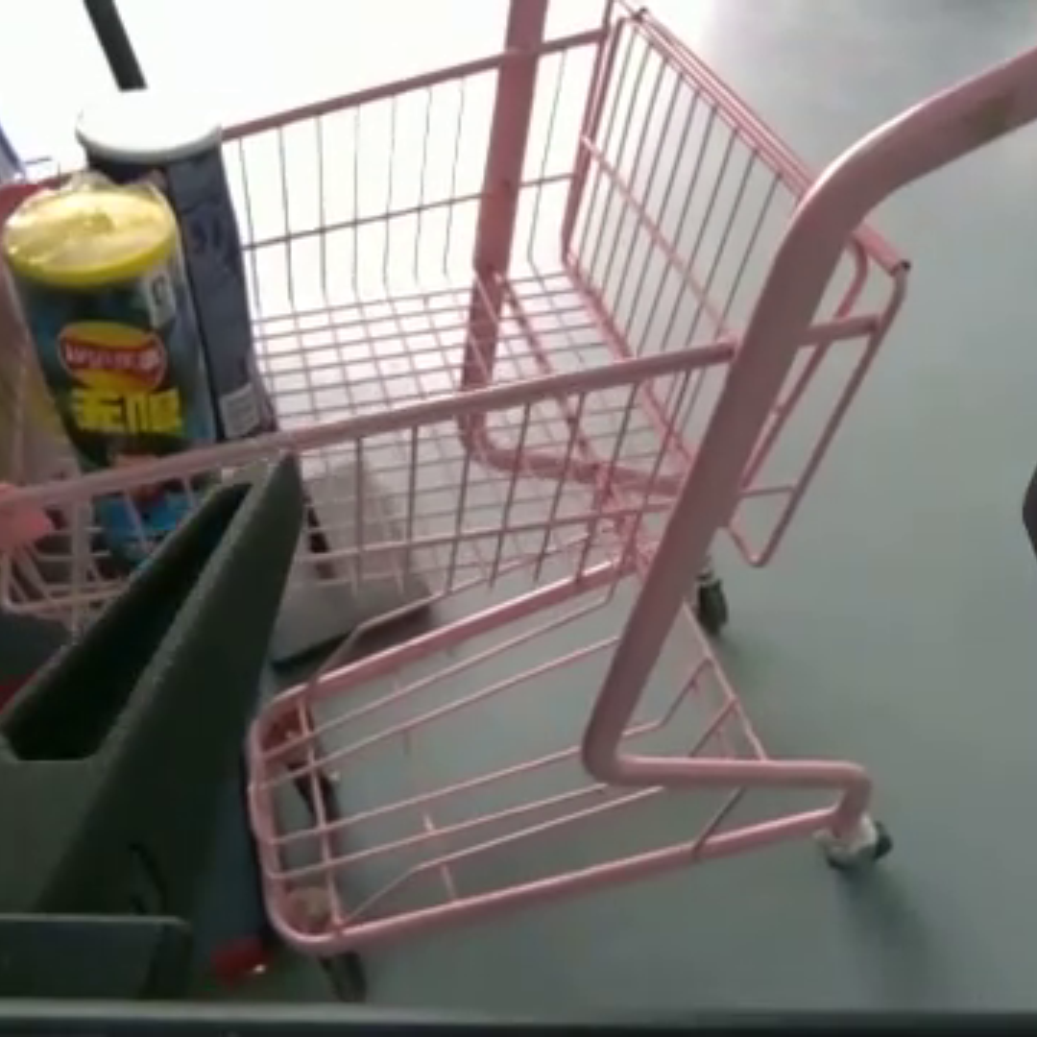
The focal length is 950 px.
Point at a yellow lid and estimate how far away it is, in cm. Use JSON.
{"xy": [87, 234], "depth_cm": 38.9}
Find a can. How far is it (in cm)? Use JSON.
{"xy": [151, 133], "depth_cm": 47.0}
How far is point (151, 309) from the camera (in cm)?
40.8
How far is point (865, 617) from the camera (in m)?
1.26
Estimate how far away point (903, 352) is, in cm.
159.3
